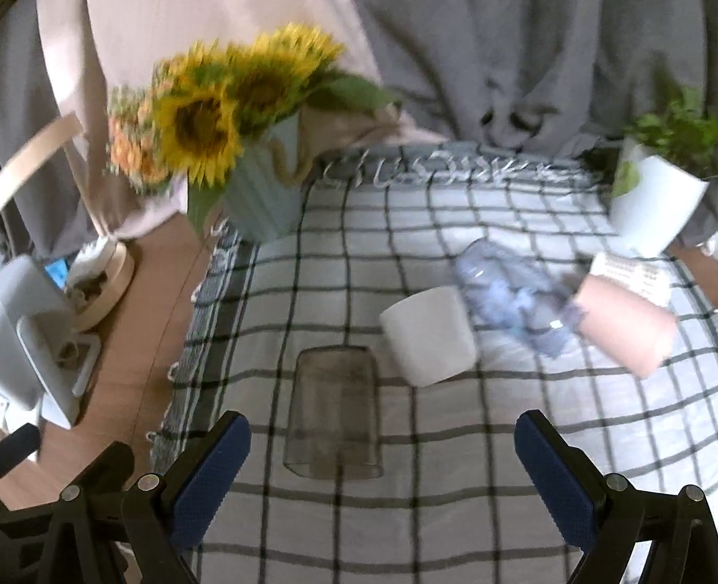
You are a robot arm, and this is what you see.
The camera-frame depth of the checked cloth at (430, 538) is 0.181 meters.
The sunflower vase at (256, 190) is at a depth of 0.351 meters.
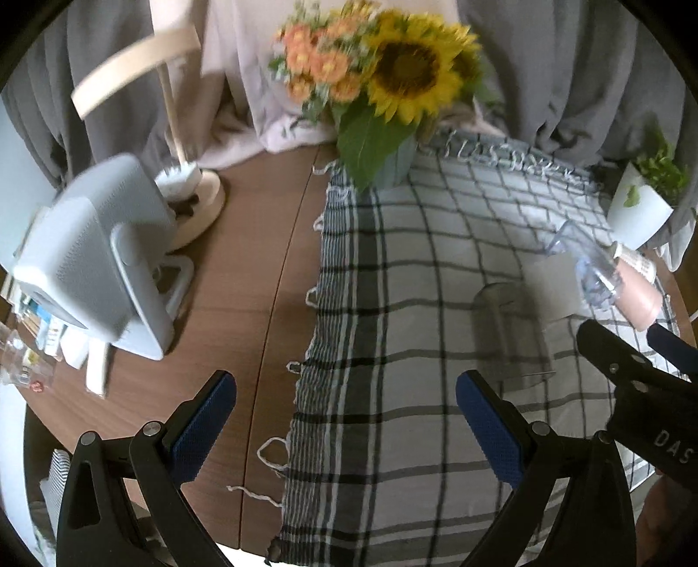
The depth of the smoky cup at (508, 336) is 0.243 meters.
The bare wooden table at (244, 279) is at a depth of 0.297 meters.
